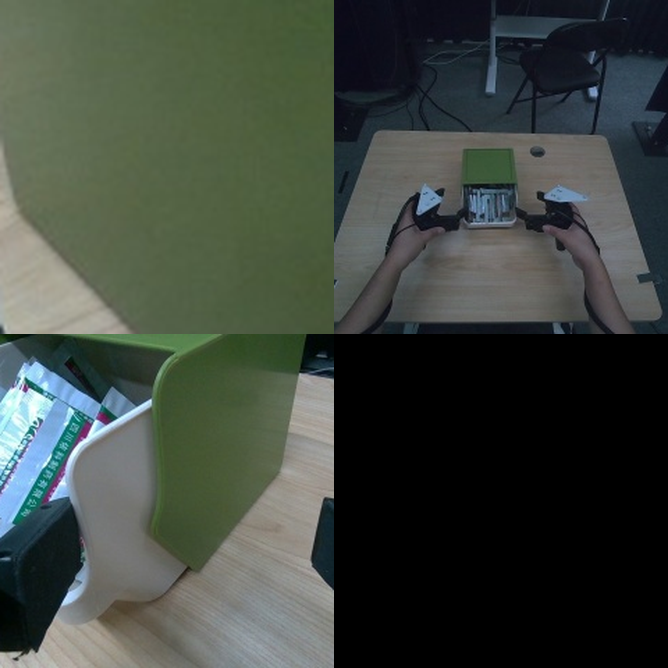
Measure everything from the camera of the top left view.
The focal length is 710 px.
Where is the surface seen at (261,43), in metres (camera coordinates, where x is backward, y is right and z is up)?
(-0.104, 0.014, 0.018)

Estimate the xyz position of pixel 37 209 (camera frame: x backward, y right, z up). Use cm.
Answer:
(-22.5, -4.1, -1.4)

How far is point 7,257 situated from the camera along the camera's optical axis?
0.227 metres

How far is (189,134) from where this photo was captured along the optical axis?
13.1cm

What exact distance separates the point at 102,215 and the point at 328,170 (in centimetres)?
9.4

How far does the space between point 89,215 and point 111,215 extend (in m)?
0.014

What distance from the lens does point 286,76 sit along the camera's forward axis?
0.102 metres

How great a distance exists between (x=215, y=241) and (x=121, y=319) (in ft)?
0.242

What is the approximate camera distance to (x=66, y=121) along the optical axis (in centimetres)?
17.6

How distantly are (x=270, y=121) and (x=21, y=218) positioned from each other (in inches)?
5.90

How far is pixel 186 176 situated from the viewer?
0.138 metres

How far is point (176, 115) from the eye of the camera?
5.20 inches

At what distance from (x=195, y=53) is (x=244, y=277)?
44mm

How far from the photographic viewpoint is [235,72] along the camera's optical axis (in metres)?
0.112

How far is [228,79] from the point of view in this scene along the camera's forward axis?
11.4cm

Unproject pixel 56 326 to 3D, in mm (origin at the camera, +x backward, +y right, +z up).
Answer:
(-204, -32, -46)

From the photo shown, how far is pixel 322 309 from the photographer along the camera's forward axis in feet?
0.382
